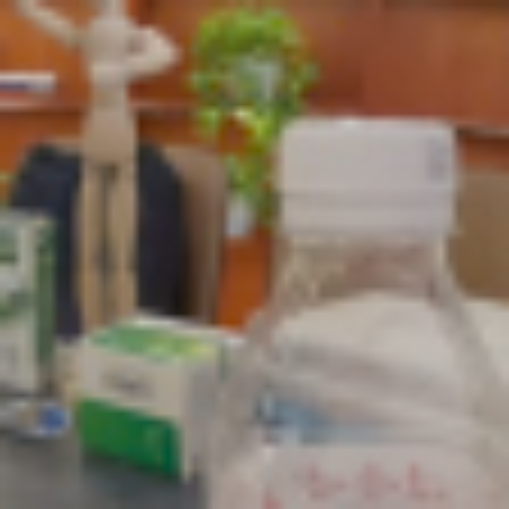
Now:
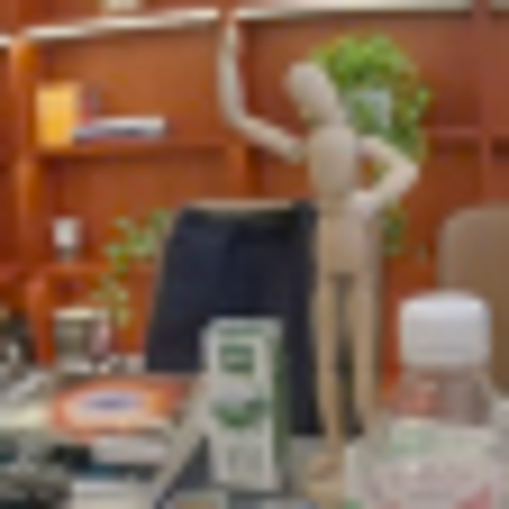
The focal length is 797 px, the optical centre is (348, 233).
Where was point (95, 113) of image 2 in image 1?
out of view
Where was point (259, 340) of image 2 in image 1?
[25, 231]
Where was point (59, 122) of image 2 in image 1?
out of view
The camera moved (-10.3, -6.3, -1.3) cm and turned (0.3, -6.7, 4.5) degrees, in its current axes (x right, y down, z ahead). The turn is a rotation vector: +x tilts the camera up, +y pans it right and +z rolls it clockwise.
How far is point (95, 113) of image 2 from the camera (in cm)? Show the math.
In image 1: out of view, so can't triangulate
Depth by eye ≈ 272.6 cm
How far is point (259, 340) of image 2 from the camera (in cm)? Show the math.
In image 1: (25, 231)
Lens distortion: too large to triangulate
Depth by eye ≈ 58.5 cm
